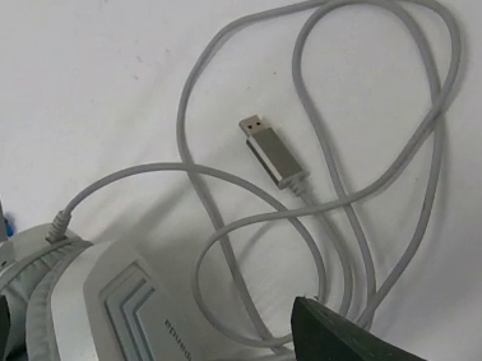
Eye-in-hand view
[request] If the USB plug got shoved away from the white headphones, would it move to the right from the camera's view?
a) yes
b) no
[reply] a
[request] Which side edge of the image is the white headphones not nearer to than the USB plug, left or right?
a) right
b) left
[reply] a
